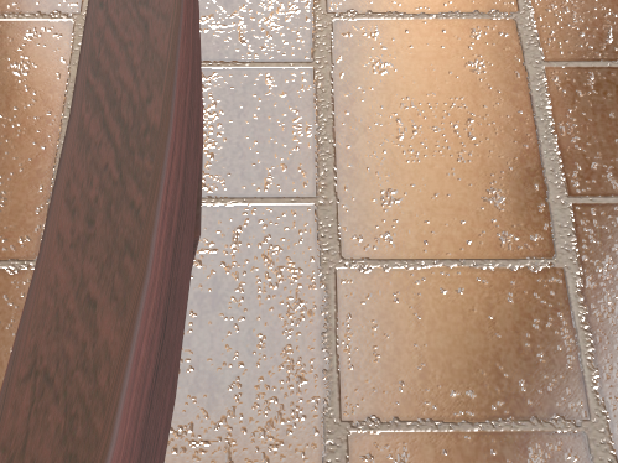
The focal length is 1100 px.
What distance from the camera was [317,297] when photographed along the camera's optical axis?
1699mm

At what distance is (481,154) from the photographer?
6.11 ft

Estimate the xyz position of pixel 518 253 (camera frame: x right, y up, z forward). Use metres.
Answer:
(0.33, -0.03, 1.75)

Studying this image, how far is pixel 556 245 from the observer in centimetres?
176

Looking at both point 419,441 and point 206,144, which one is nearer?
point 419,441

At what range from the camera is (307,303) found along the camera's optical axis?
5.55ft

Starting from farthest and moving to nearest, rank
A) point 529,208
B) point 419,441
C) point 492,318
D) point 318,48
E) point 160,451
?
point 318,48 > point 529,208 > point 492,318 > point 419,441 > point 160,451

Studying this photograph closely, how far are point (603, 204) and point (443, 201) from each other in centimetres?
26

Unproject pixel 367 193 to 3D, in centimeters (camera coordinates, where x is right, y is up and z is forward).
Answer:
(10, 6, 181)

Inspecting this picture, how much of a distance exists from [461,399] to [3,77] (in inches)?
38.7

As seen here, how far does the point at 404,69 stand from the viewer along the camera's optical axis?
1964 millimetres

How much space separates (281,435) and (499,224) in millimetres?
504

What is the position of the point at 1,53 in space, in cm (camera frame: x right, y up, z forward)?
(-56, 32, 197)

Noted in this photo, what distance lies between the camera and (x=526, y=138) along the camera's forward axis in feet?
6.17

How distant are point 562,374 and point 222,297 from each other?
0.52 m

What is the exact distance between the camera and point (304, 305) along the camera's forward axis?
1.69m

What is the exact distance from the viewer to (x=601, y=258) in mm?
1748

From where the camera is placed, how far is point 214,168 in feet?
6.02

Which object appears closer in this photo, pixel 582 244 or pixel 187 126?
pixel 187 126

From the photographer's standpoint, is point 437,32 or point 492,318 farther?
point 437,32

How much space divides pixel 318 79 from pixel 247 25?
0.19m

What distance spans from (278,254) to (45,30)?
2.14 feet

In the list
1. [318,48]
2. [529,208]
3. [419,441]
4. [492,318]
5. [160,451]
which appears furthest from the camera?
[318,48]
